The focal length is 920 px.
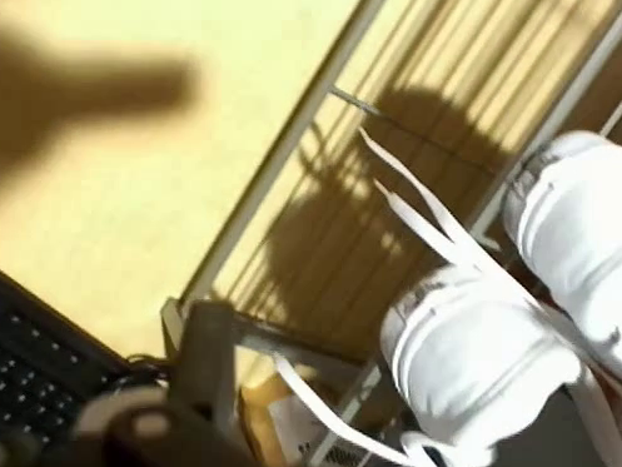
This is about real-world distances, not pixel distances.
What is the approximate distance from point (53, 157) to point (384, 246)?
27.7cm

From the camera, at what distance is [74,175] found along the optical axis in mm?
619

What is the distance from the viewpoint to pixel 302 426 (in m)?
0.73

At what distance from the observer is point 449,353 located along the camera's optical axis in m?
0.44

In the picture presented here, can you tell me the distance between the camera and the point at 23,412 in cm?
67.7

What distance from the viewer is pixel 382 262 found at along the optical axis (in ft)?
2.48

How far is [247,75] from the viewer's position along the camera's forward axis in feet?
2.06

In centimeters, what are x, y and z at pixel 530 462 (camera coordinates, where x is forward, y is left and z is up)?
(48.4, -11.5, -12.1)

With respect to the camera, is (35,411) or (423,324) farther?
(35,411)

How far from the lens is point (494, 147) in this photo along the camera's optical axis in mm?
740

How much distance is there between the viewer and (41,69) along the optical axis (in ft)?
1.89

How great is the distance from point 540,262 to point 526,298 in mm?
28

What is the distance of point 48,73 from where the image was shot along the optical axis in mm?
577

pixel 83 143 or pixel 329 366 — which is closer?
pixel 83 143

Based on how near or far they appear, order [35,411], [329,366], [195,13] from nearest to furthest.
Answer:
[195,13]
[35,411]
[329,366]

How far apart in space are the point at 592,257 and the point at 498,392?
0.244 ft

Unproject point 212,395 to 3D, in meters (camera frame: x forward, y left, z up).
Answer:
(0.127, 0.014, -0.022)

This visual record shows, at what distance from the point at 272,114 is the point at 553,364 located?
304mm

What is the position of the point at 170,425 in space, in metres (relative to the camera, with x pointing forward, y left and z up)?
(0.116, 0.018, -0.024)

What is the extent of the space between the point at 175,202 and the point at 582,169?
1.043ft

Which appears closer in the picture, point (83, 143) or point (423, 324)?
point (423, 324)

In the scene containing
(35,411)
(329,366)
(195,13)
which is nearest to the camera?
(195,13)

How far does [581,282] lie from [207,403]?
322mm
